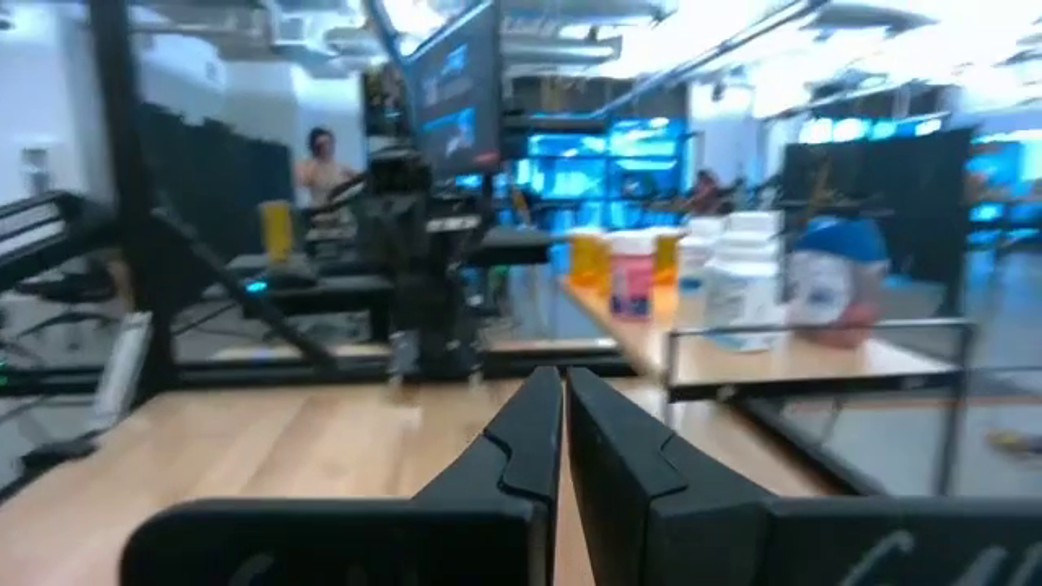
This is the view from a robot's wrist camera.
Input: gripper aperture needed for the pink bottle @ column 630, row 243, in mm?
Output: roughly 36mm
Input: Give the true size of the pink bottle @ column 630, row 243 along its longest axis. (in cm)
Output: roughly 7.8cm
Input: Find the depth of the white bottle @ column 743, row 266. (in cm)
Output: roughly 37.5cm
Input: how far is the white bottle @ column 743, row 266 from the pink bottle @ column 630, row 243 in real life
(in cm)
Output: roughly 11.9cm
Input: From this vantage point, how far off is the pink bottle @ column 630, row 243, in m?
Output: roughly 0.475m
